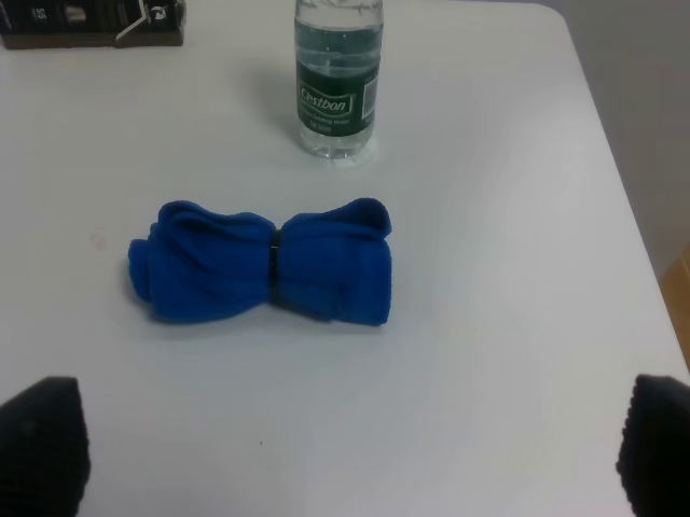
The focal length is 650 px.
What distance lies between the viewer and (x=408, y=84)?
58.3cm

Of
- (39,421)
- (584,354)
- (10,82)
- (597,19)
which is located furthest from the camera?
(597,19)

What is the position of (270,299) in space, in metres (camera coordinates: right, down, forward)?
(-0.051, 0.027, 0.429)

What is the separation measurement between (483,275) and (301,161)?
6.63 inches

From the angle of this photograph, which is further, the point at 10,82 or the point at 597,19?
the point at 597,19

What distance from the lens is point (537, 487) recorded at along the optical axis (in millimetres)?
375

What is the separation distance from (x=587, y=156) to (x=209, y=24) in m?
0.358

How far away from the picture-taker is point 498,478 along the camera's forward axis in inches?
14.84

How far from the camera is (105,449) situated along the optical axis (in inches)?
14.64

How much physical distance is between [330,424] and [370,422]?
0.078 feet

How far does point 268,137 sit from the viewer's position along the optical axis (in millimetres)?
531

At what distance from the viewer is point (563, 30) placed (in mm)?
647

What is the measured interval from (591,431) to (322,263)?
190 mm

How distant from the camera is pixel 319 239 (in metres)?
0.399

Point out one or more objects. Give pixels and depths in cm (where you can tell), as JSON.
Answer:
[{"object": "water bottle", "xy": [336, 79]}, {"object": "rolled blue cloth", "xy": [266, 262], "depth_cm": 39.7}]

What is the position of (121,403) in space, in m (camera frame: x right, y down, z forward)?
(-0.133, 0.085, 0.388)

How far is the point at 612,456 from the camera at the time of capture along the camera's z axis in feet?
1.278

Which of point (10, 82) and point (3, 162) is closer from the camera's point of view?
point (3, 162)
